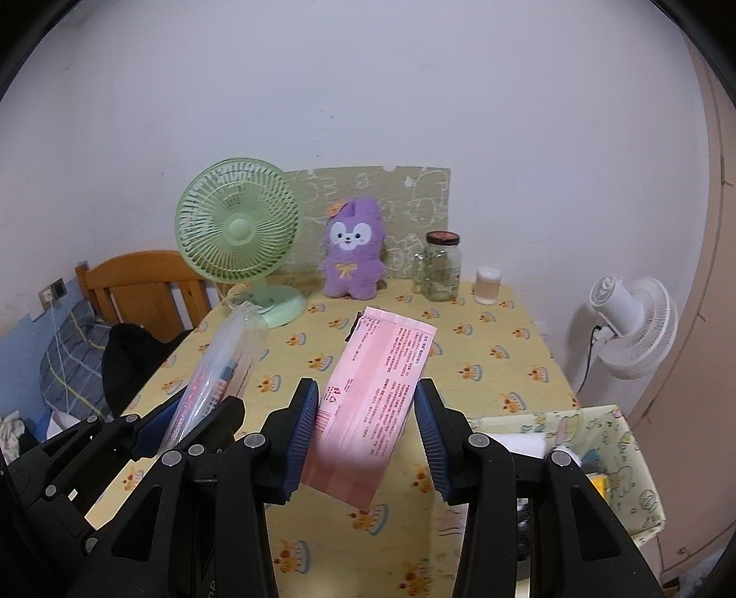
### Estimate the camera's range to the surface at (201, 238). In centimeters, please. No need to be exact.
around 38 cm

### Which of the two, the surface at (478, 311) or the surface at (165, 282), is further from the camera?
the surface at (165, 282)

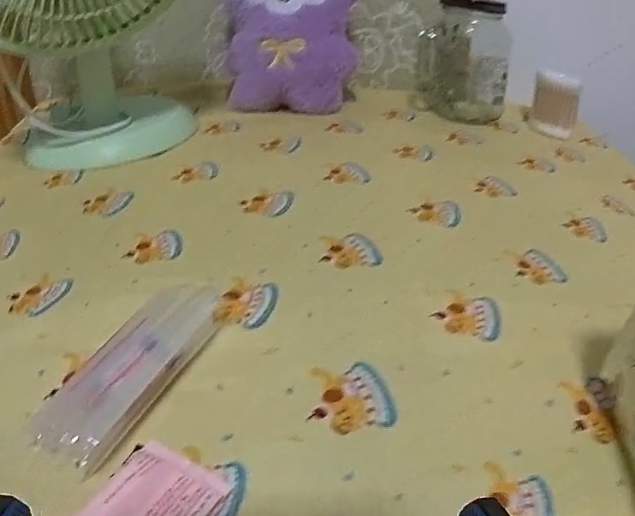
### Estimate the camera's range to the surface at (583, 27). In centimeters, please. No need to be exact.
around 59 cm

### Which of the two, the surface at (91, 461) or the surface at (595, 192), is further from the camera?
the surface at (595, 192)

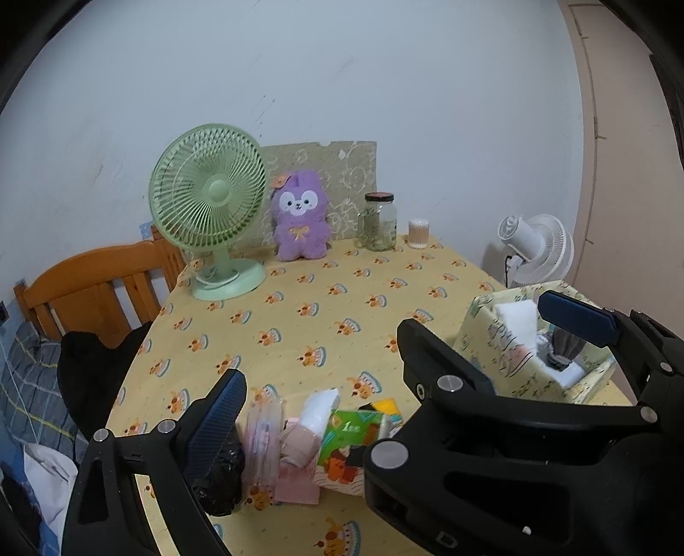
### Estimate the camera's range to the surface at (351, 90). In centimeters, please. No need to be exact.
around 52 cm

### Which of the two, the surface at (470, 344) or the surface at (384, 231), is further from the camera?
the surface at (384, 231)

